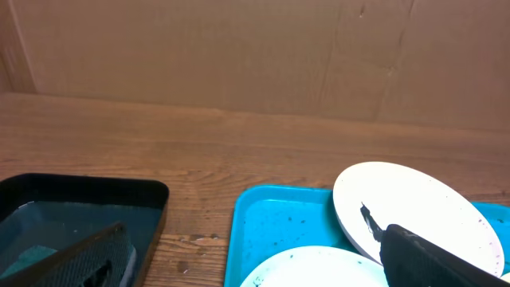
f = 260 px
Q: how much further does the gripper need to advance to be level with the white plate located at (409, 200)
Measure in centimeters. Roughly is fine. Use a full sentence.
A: The gripper's remaining advance to be level with the white plate located at (409, 200) is 21 cm.
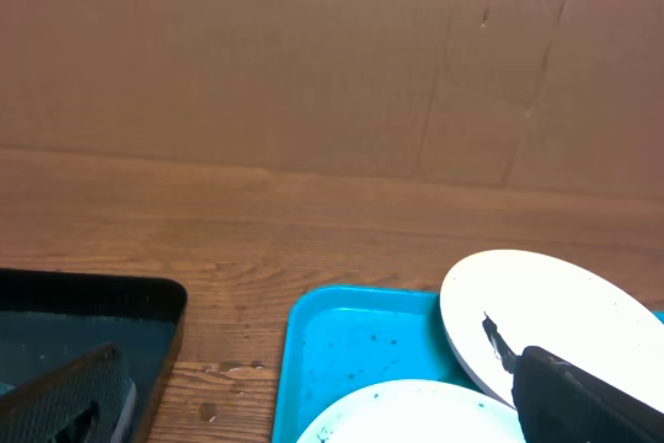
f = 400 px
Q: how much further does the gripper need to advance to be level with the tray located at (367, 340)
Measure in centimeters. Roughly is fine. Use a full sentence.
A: The gripper's remaining advance to be level with the tray located at (367, 340) is 18 cm.
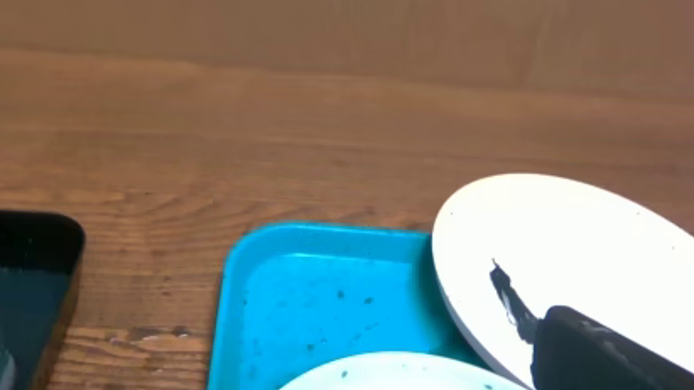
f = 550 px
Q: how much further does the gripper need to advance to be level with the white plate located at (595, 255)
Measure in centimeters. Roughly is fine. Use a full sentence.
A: The gripper's remaining advance to be level with the white plate located at (595, 255) is 21 cm.
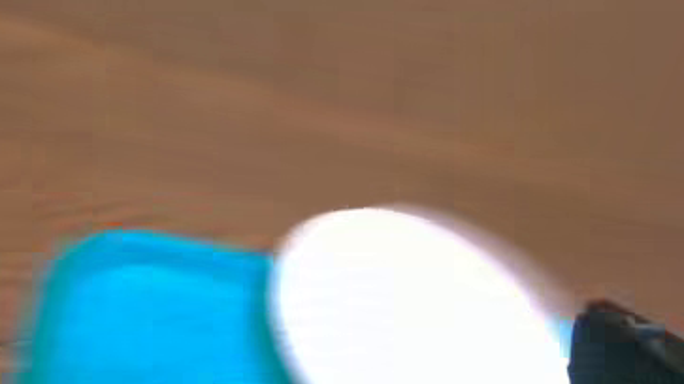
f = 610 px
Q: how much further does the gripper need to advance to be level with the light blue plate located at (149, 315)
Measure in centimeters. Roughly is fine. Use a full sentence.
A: The gripper's remaining advance to be level with the light blue plate is 17 cm.
